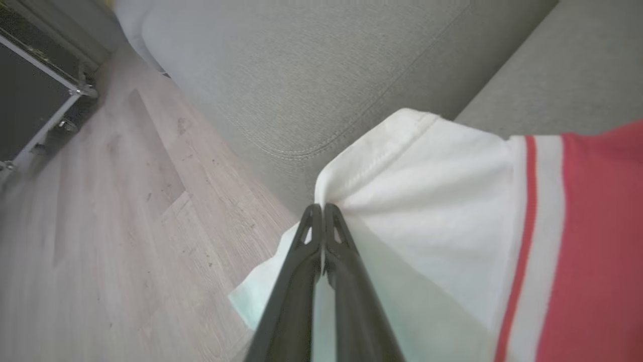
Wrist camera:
Prompt: Looking at this photo, what's the depth of point [275, 218]? Answer in cm. No need to be exact. Number only.
Response: 66

Prompt: If I'm looking through this camera, how far away is point [309, 130]? Answer in cm. No need to be exact. Number only.
Response: 27

Prompt: Depth order question: does point [111, 23] come after point [439, 23] going away from the camera?
Response: Yes

Prompt: Which sits closer to the camera, point [399, 210] or point [227, 283], in this frame?
Response: point [399, 210]

